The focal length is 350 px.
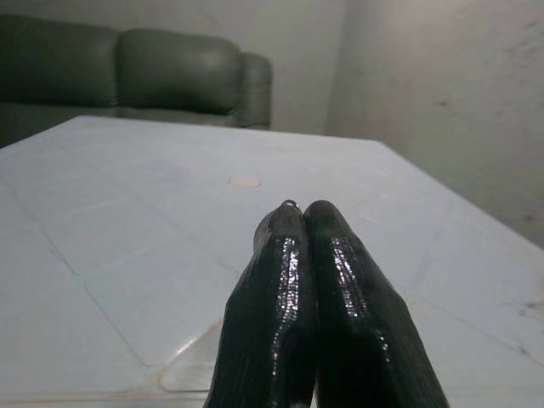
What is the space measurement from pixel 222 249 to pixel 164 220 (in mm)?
86

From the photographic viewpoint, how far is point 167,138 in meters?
0.82

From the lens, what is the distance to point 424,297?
0.987ft

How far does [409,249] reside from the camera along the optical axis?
1.249 ft

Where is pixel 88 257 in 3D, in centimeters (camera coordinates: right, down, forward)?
(-15.8, 4.8, 29.7)

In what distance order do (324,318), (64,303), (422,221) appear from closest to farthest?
(324,318)
(64,303)
(422,221)

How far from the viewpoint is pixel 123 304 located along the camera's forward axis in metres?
0.25

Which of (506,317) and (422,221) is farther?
(422,221)

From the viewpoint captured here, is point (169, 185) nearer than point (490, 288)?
No

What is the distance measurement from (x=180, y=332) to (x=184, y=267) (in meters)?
0.08

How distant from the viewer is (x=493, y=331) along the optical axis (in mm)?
271

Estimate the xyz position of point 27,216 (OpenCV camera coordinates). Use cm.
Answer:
(-25.1, 1.4, 35.2)

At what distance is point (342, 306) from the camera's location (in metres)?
0.06

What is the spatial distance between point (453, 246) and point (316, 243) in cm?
38.5

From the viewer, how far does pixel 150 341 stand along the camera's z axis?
0.22 meters

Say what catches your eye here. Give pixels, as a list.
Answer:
- key ring (291, 202)

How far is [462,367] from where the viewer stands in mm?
232

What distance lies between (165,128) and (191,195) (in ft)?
1.58
